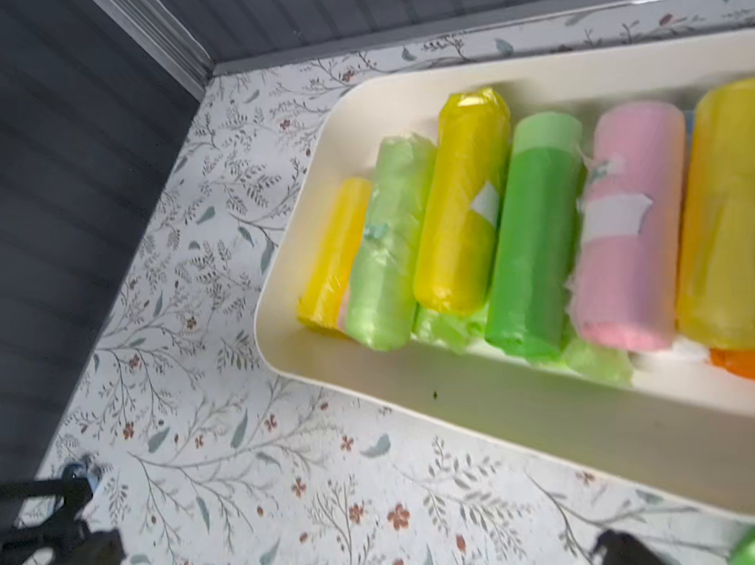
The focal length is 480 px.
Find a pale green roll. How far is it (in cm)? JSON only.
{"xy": [378, 321], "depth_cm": 32.4}
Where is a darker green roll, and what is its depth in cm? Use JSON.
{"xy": [527, 277], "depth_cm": 28.6}
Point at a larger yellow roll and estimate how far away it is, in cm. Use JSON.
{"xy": [733, 313], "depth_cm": 23.3}
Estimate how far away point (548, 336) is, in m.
0.277
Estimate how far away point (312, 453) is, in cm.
41.2
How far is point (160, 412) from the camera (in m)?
0.517
